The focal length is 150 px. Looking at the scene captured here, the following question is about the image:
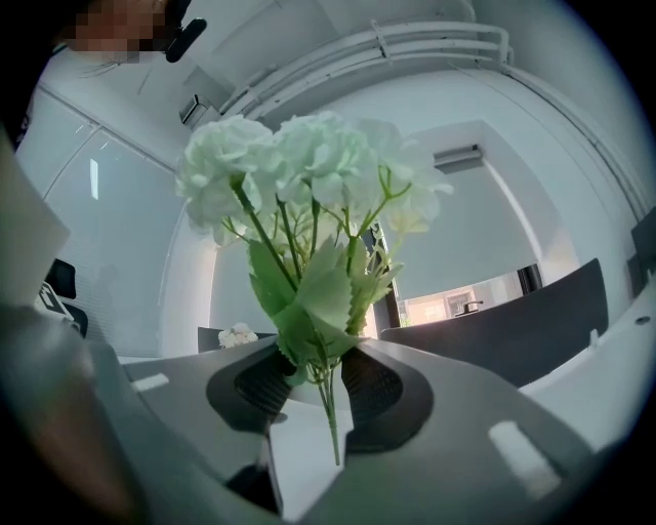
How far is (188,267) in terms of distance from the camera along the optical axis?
3.393 feet

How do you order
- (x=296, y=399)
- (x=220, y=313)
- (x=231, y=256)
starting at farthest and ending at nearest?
1. (x=231, y=256)
2. (x=220, y=313)
3. (x=296, y=399)

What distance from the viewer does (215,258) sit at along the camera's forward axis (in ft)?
4.074

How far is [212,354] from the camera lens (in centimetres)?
6.2

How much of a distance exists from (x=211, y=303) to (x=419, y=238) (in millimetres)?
1503

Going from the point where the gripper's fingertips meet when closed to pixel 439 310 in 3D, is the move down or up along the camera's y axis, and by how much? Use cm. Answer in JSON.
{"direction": "down", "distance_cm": 14.9}

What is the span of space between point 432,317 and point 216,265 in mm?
1555

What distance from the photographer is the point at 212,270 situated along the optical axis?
121.1cm

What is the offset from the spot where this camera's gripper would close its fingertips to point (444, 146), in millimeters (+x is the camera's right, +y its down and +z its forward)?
(598, -632, 461)

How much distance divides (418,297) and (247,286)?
3.074 feet

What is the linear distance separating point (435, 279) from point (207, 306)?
156.5cm

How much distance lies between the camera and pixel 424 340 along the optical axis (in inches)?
12.02

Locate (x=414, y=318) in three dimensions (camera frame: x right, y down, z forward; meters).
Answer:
(0.360, 0.242, 0.571)

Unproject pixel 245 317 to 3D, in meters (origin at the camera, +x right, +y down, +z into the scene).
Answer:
(-0.502, 0.350, 0.849)

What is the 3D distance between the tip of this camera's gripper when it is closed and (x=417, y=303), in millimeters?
605

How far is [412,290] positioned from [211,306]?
4.642 feet

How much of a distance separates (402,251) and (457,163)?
0.585m

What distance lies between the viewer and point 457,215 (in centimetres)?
53.9

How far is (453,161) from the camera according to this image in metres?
0.583

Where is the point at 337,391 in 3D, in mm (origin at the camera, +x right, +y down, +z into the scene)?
(39, 515, 501)

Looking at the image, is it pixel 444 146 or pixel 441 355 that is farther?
pixel 444 146

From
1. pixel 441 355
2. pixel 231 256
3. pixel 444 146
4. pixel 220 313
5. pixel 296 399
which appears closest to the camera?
pixel 441 355

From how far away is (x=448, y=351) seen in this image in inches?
10.69

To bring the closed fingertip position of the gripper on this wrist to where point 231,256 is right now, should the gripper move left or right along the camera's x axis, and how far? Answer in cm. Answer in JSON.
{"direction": "left", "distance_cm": 75.1}

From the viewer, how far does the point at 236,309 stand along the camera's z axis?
908 mm

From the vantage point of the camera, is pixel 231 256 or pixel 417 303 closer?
pixel 417 303
